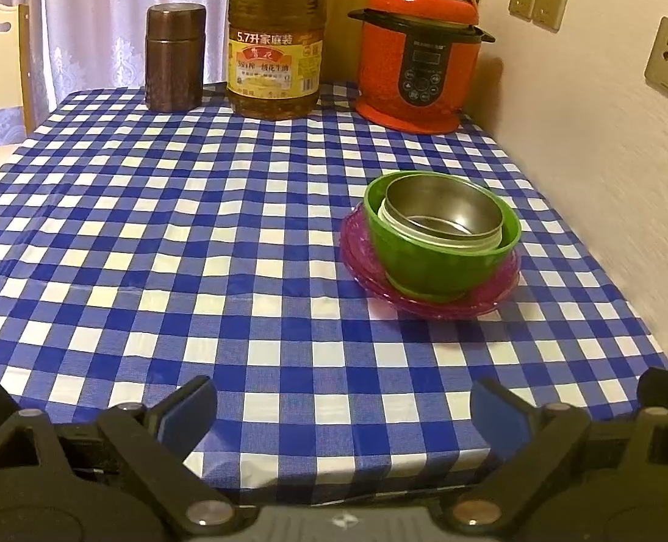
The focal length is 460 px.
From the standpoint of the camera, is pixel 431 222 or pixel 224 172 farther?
pixel 224 172

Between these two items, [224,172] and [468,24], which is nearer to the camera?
[224,172]

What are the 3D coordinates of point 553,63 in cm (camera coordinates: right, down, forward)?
(34.8, -33.2, 60.9)

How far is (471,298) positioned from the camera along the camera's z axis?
1.291 feet

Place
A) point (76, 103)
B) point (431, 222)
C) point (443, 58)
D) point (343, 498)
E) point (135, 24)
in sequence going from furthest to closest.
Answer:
1. point (135, 24)
2. point (76, 103)
3. point (443, 58)
4. point (431, 222)
5. point (343, 498)

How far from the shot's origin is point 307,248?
19.56 inches

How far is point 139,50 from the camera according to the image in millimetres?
1509

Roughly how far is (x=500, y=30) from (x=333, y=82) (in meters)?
0.37

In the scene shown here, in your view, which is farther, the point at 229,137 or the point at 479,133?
the point at 479,133

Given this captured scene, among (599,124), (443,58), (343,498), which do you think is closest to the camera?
(343,498)

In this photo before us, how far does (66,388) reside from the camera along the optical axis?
31.8 centimetres

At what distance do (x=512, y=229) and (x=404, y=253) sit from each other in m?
0.11

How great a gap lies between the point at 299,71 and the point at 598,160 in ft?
1.60

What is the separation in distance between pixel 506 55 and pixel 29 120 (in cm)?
152.7

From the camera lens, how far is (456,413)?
0.35 meters

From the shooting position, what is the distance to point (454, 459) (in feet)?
1.05

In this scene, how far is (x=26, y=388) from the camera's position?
308mm

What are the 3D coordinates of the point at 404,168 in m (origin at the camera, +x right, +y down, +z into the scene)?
(0.105, -0.155, 0.668)

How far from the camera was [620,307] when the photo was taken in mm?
466

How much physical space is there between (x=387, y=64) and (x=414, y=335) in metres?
0.50

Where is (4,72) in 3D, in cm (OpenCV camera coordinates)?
(-115.4, -69.0, 116.3)

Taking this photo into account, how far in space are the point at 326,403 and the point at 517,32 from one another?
28.57 inches

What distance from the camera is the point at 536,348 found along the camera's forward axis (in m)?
0.41
